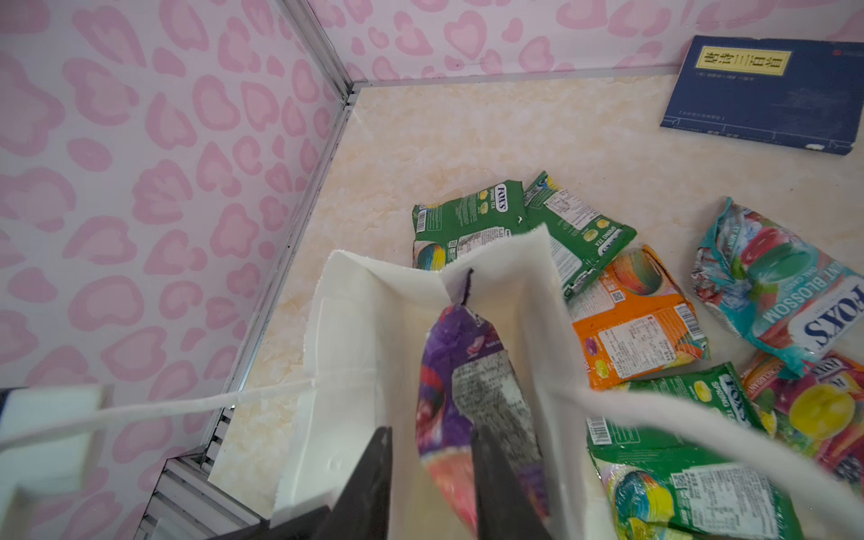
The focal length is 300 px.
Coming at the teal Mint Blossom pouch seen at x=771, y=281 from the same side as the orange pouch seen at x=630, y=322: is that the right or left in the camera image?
Left.
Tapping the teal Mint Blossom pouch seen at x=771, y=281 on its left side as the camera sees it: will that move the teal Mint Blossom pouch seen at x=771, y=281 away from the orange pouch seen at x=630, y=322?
Yes.
